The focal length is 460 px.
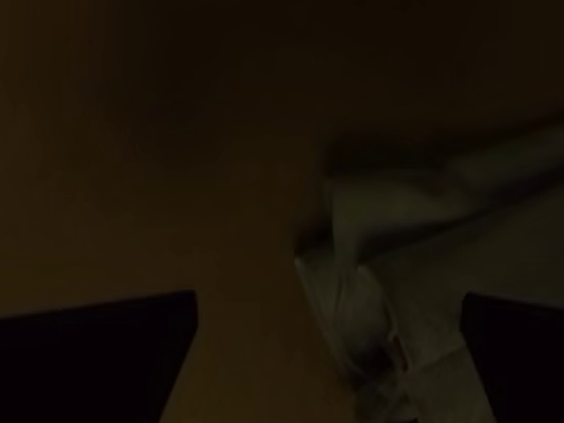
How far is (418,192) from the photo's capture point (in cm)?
17.5

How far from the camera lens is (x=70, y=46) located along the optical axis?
0.568ft

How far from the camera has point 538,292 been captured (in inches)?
7.34

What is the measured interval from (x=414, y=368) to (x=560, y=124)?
0.15m

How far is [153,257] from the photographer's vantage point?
17.2 cm

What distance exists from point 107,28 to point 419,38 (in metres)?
0.15

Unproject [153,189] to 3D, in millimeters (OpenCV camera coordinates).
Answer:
(-50, -8, 175)

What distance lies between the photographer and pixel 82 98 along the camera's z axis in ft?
0.56

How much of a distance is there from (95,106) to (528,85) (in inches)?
8.55

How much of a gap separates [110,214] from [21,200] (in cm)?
3.9

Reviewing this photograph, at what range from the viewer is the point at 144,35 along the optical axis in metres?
0.18

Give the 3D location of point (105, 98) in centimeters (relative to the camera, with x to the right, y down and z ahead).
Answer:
(-7.3, -4.5, 17.4)

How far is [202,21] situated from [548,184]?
0.593 ft

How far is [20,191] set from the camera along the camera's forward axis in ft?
0.54

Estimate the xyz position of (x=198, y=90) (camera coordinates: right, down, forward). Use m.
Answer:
(-0.035, -0.049, 0.182)

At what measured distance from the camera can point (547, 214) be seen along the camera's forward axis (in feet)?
0.63

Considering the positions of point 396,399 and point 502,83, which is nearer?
point 396,399

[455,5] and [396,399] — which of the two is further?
[455,5]

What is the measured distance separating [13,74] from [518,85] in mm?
248

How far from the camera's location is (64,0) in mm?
174
